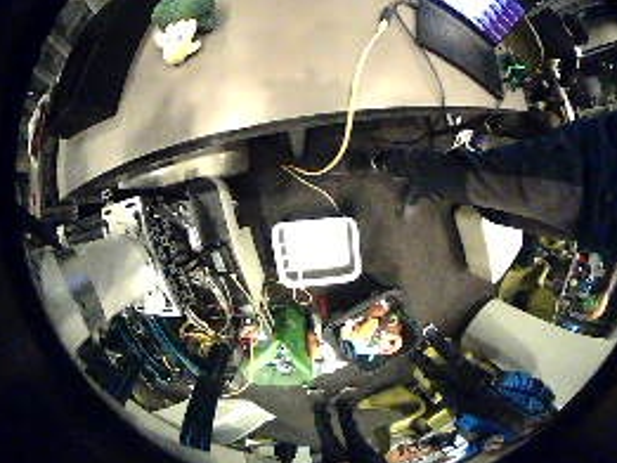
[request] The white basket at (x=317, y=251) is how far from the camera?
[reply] 93 centimeters
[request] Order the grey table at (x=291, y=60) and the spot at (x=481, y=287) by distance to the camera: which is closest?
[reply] the grey table at (x=291, y=60)
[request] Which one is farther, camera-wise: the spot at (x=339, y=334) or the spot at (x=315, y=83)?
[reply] the spot at (x=339, y=334)
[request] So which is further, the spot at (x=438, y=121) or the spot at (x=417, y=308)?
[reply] the spot at (x=417, y=308)
